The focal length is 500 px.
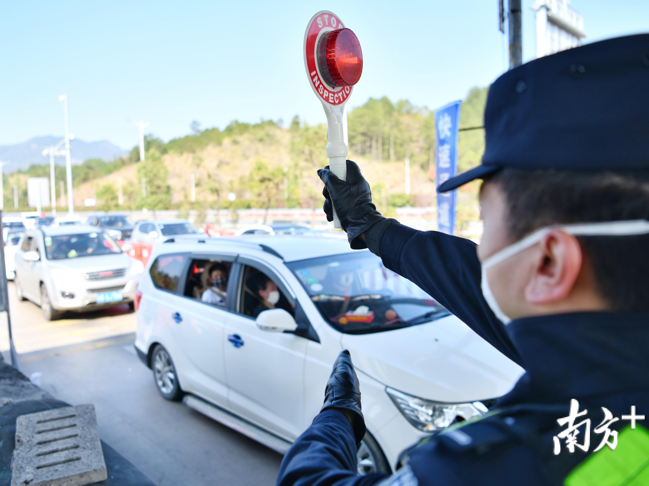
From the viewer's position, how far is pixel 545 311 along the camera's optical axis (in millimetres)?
825

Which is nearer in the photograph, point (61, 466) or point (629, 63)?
point (629, 63)

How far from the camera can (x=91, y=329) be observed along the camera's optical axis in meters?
8.62

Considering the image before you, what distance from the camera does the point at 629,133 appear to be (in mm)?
786

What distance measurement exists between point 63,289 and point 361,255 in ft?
22.4

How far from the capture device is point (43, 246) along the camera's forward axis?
975 centimetres

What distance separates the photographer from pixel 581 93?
0.82 metres

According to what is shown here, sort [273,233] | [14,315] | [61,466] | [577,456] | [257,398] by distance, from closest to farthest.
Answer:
[577,456]
[61,466]
[257,398]
[14,315]
[273,233]

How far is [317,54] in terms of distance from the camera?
149 cm

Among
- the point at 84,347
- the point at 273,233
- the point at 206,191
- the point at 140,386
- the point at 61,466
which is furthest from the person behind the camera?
the point at 206,191

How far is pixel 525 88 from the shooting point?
879 mm

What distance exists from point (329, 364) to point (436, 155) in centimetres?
738

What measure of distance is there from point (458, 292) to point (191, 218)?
41.4 meters

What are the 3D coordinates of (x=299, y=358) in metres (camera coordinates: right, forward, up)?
(-0.18, 3.51, -0.82)

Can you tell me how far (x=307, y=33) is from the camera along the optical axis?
1462 millimetres

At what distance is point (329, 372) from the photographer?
10.7ft

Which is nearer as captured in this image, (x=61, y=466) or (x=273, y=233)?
(x=61, y=466)

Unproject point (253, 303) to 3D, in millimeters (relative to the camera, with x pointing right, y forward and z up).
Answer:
(-609, 4237, -515)

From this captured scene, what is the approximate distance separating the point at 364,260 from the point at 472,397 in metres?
1.70

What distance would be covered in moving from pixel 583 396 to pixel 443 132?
9256 mm

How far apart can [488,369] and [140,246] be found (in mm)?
12873

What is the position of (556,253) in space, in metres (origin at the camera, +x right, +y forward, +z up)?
(0.36, 0.79, -0.02)
